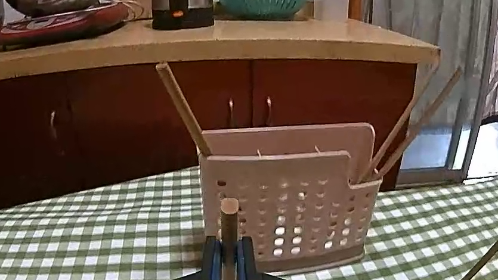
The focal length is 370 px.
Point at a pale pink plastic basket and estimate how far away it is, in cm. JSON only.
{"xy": [304, 215], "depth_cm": 34.6}
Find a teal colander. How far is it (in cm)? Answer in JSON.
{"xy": [260, 0], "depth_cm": 88.5}
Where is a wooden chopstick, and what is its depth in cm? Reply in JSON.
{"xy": [164, 70], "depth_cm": 25.8}
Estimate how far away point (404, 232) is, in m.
0.43
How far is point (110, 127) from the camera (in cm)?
70.3
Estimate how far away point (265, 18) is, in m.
0.93
